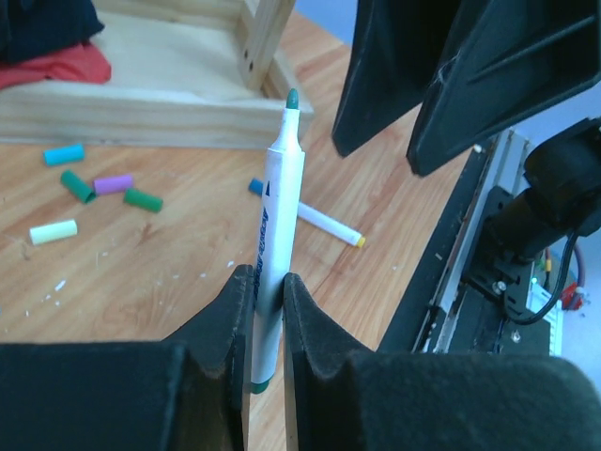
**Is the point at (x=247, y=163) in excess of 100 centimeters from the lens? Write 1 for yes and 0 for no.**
0

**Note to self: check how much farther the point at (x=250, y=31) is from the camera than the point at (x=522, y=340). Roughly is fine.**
10 centimeters

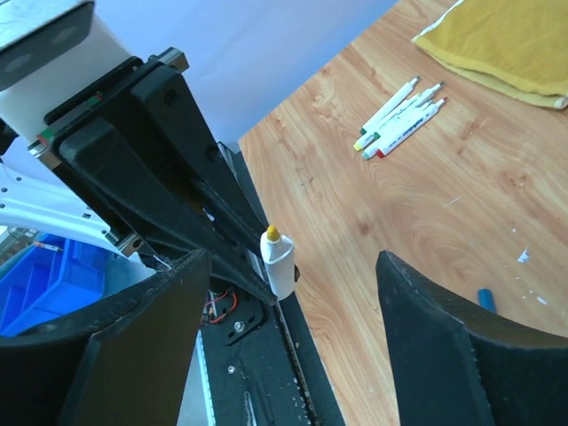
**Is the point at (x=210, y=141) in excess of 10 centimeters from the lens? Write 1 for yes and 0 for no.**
1

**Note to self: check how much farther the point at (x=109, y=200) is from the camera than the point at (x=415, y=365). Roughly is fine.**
9 centimeters

